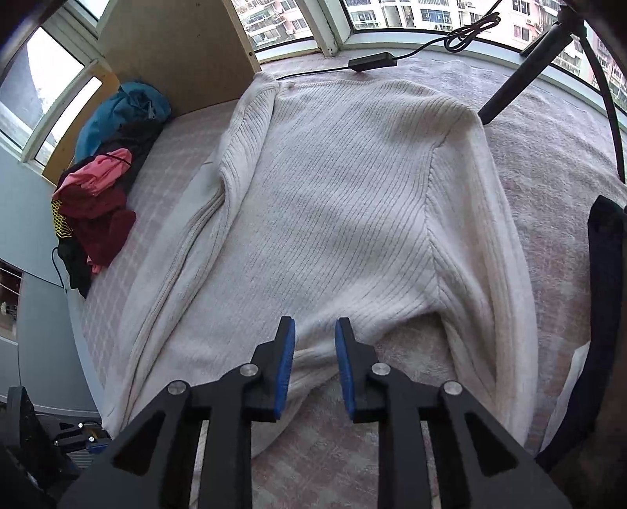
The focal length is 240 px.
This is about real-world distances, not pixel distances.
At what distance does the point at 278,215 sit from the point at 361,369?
0.14 metres

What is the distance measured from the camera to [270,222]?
191 millimetres

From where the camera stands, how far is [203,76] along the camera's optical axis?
0.30 meters

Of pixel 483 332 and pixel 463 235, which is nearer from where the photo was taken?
pixel 483 332

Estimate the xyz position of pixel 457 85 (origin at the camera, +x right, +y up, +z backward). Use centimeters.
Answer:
(15.9, 19.4, -17.9)

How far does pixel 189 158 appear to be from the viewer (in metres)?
0.31

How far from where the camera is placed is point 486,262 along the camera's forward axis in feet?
0.38

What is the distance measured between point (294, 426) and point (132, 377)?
0.636 feet

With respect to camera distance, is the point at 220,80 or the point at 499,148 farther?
the point at 220,80

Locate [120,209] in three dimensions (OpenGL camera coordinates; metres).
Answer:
(-0.335, 0.087, -0.308)

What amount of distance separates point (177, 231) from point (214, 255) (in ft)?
0.26

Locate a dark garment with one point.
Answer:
(604, 298)

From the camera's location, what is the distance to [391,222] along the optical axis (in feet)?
0.50

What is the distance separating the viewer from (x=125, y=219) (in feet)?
1.01

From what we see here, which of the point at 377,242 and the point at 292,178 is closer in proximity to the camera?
the point at 377,242

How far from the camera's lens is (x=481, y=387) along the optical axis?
0.10 meters

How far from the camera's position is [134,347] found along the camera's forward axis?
18.8 centimetres

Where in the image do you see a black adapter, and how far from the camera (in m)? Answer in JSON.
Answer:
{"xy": [372, 61], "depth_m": 0.209}

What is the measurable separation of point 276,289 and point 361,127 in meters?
0.16
